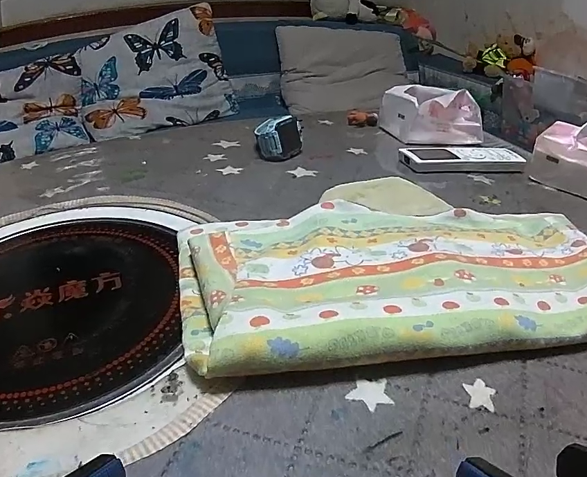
How much farther away does point x=212, y=25 sit than point x=127, y=406? Roughly is fine. Write numbers in words.
Answer:
One hundred seventy-one centimetres
Distance between point x=212, y=25 and point x=484, y=138 please
Roughly is fine. Write numbers in words.
Answer:
One hundred fifty-six centimetres
Looking from the camera, how much further away is point x=561, y=39 than point x=488, y=232? Roughly is fine. Write numbers in words.
Answer:
One hundred forty-seven centimetres
